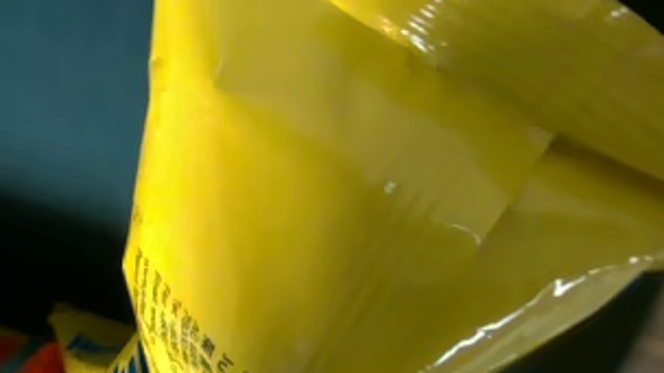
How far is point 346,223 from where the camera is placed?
0.298 feet

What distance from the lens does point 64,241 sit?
0.175 m

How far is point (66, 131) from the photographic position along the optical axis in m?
0.168

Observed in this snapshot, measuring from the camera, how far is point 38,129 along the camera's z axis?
168 millimetres

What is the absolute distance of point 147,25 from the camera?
160mm

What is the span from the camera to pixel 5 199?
0.174 metres

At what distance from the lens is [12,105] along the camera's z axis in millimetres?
167

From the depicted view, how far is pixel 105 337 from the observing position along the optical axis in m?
0.166
